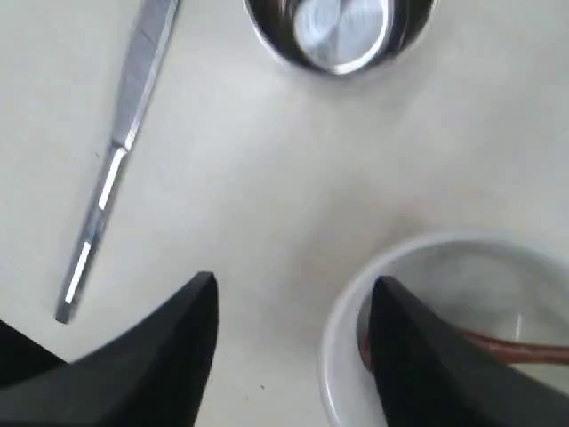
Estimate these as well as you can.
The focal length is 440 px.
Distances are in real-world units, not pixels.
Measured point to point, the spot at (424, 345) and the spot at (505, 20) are 0.192 metres apart.
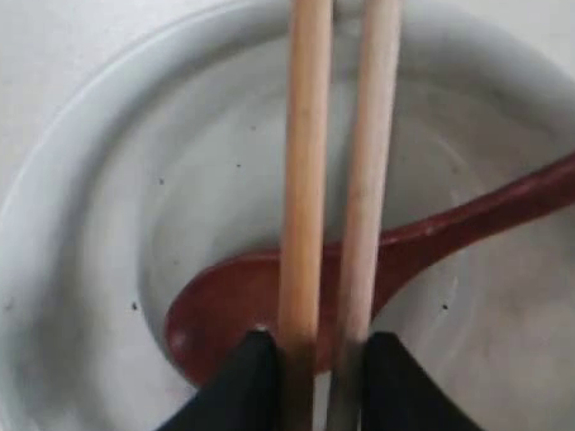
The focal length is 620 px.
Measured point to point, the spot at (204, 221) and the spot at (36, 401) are 0.058 metres apart.
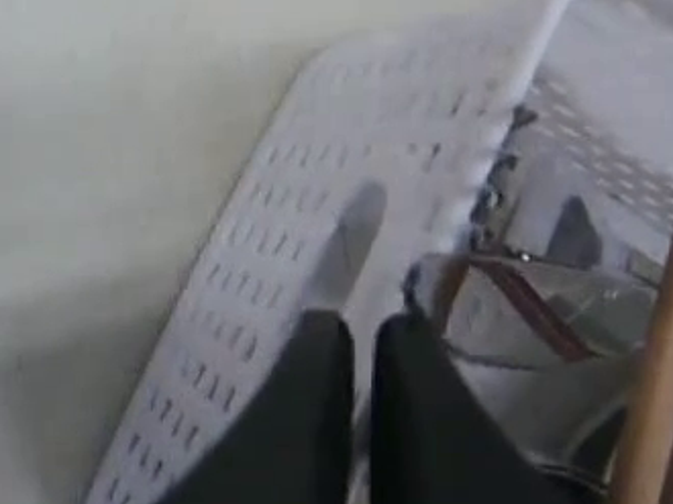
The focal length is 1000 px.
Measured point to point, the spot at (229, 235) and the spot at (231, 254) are 0.007 metres apart.
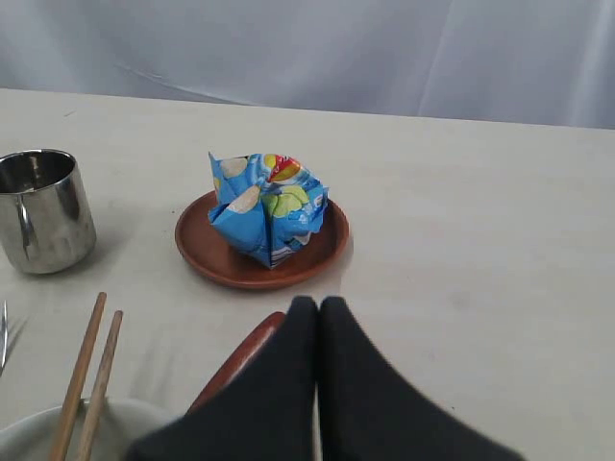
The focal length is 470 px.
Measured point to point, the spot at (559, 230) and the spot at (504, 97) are 0.431 metres apart.
